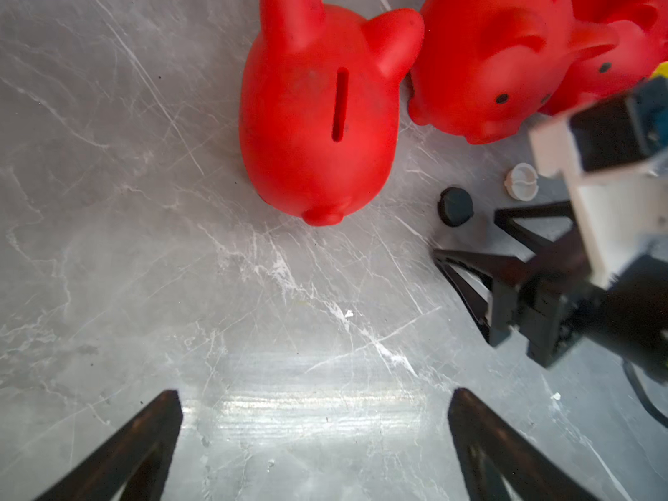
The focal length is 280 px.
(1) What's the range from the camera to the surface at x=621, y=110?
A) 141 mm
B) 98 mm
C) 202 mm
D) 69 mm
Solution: A)
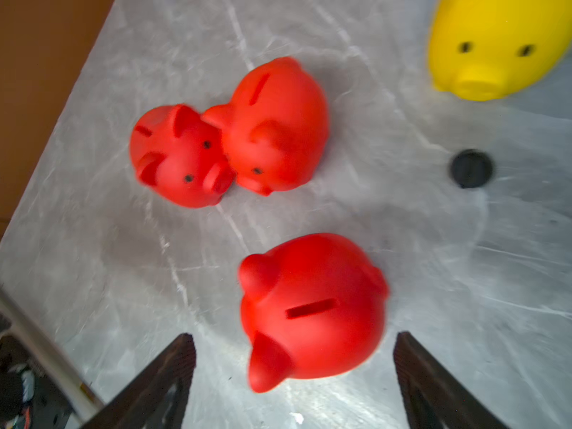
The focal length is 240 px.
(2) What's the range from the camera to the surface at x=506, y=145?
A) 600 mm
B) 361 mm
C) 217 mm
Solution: C)
